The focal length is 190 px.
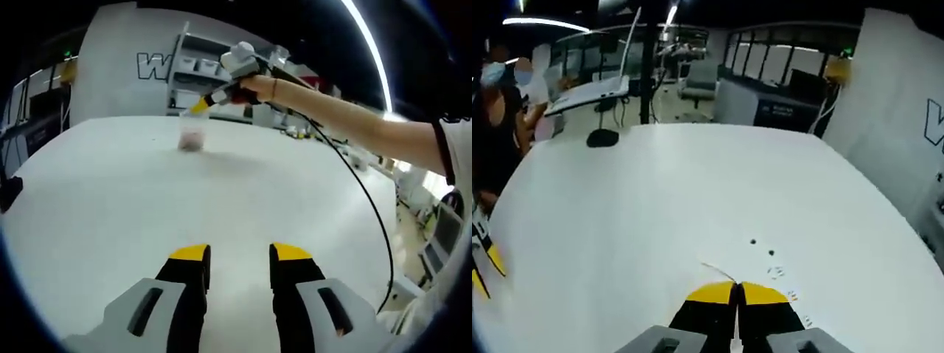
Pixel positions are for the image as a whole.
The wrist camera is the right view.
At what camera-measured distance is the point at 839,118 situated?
5.784 feet

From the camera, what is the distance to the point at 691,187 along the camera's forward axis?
0.358 metres

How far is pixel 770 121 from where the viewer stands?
1.967m

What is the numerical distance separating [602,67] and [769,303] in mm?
3815

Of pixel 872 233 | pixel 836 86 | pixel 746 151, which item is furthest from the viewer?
pixel 836 86

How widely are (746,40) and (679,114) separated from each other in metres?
3.363

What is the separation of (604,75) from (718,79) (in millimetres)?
2068

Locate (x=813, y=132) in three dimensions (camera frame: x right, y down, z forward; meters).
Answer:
(1.326, -0.593, 2.095)

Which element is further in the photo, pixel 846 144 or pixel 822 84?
pixel 822 84

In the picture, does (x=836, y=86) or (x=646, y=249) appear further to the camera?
(x=836, y=86)

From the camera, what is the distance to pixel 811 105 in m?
1.922

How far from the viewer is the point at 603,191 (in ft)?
1.029

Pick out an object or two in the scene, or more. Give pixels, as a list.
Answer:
- person (489, 126)

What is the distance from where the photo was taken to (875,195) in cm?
45.1

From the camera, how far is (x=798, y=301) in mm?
190

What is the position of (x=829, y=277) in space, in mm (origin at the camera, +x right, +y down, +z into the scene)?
(189, 158, 219)

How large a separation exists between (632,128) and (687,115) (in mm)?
2253

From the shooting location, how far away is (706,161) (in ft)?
1.436
